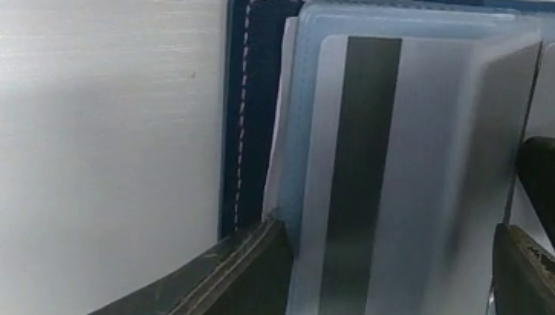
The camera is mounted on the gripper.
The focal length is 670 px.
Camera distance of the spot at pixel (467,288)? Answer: 17.7 cm, roughly.
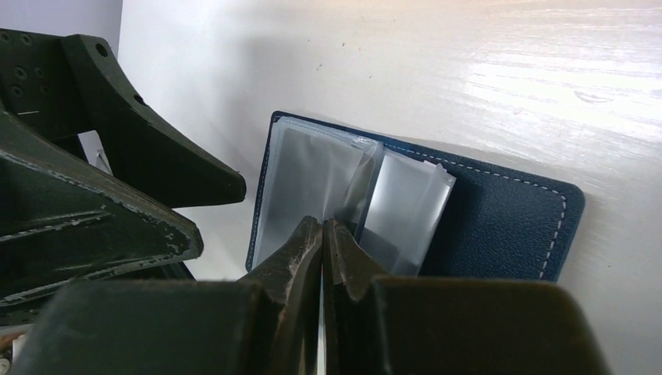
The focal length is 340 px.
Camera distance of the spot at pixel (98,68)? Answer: 17.7 cm, roughly.
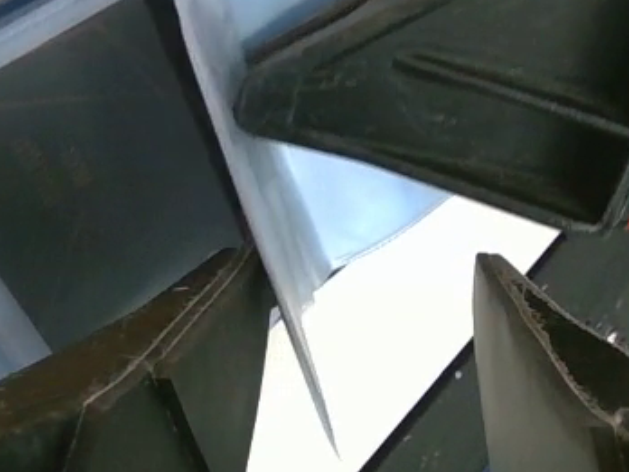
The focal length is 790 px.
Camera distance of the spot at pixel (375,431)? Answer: 26.1 cm, roughly.
